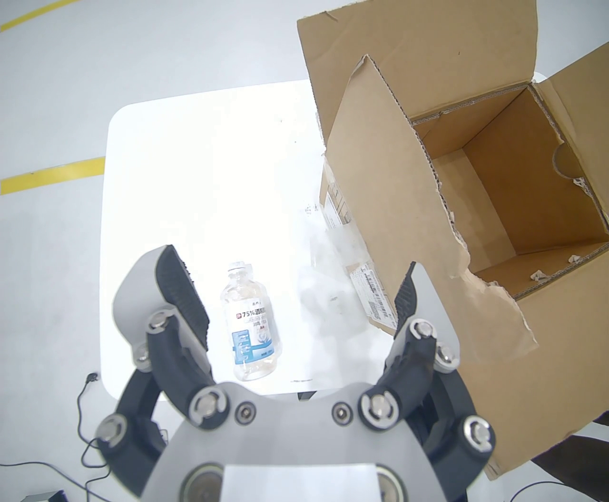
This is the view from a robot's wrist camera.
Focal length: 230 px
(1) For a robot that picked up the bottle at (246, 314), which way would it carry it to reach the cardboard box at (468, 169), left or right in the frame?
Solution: right
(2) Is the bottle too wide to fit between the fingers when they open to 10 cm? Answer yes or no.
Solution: No
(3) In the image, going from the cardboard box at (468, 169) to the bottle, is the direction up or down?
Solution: down
